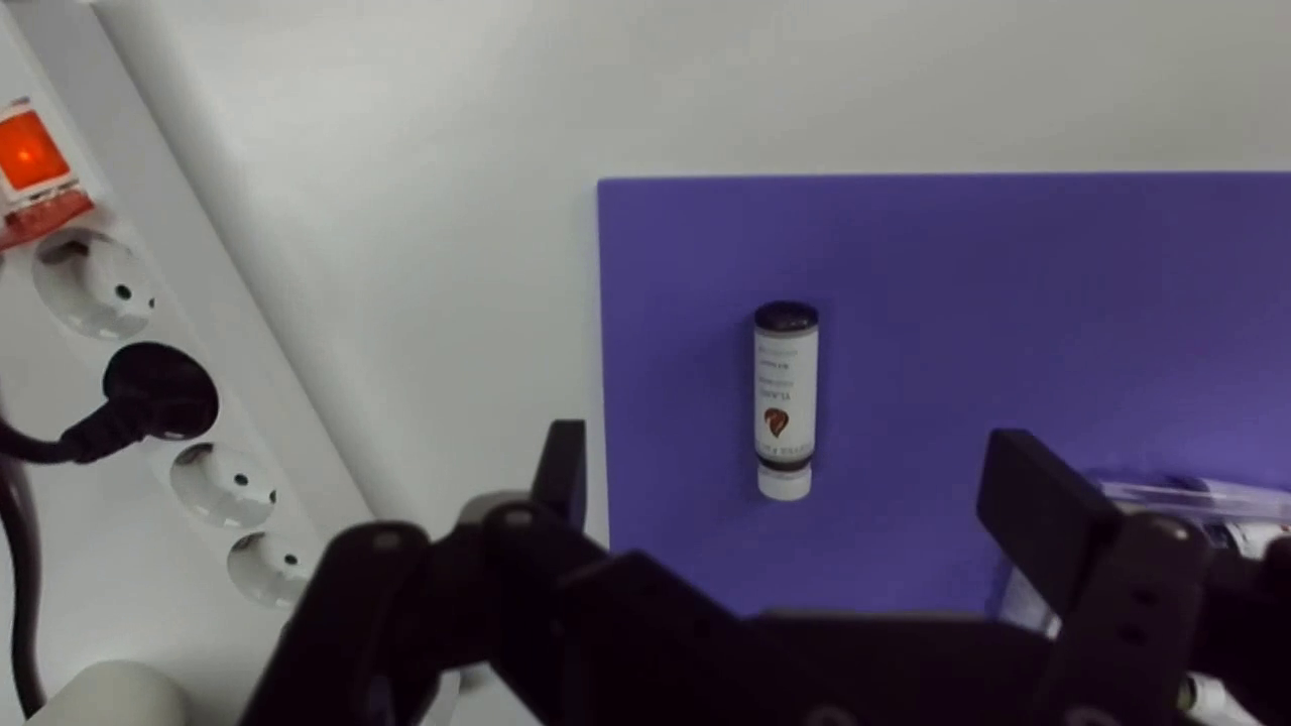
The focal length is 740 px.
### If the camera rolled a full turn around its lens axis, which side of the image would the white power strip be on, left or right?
left

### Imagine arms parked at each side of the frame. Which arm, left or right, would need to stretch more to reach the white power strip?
right

